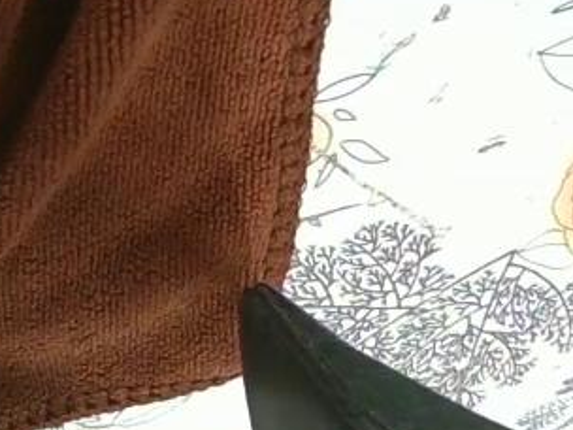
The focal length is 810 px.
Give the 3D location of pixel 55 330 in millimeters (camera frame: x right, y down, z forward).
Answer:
(-42, 21, 145)

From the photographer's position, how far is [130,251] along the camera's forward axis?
14.2 cm

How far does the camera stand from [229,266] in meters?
0.15

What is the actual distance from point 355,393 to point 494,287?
0.10 metres

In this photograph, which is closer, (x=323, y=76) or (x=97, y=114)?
(x=97, y=114)

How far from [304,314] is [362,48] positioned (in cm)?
4.6

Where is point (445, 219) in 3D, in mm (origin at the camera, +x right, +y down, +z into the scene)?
(30, 1, 169)

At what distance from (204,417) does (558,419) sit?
0.314ft

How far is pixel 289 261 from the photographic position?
15.4 cm

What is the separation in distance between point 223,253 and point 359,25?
1.79 inches

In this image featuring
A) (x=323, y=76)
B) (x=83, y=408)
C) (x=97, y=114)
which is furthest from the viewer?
(x=83, y=408)

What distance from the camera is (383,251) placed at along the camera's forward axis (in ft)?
0.55

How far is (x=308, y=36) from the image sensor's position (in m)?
0.13

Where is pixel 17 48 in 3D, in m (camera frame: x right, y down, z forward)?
(-0.039, -0.024, 0.112)

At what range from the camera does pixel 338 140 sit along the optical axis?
0.15 meters

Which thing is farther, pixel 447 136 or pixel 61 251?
pixel 447 136

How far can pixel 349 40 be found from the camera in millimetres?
138

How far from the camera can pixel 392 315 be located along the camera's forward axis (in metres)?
0.18

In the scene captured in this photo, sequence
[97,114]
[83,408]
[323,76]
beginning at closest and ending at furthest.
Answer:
[97,114], [323,76], [83,408]

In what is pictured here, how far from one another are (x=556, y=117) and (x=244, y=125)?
0.06 m

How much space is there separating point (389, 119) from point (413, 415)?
0.07 metres

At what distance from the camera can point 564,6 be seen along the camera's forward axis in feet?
0.49

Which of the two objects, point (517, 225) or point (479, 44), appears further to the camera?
point (517, 225)
